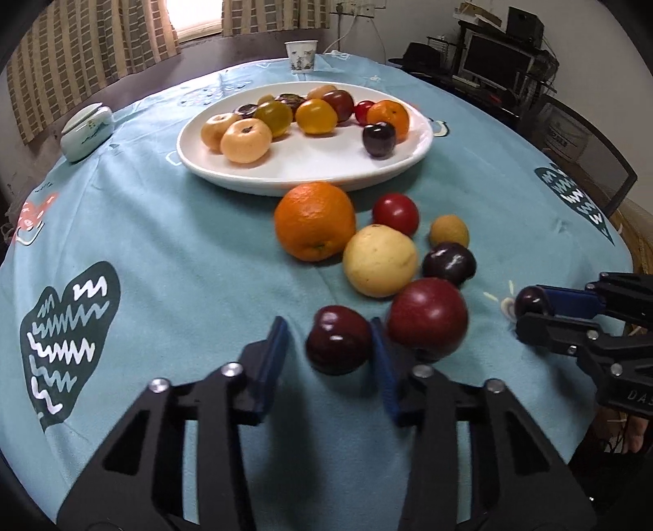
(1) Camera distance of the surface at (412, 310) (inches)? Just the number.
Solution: 4.0
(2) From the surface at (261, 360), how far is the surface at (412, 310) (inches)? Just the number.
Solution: 2.5
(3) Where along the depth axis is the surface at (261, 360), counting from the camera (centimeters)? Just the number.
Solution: 8.5
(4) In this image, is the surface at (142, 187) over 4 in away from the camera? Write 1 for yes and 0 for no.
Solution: 1
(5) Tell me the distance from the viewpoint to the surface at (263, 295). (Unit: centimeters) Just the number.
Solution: 13.5
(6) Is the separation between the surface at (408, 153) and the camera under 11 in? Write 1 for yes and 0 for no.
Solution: 1
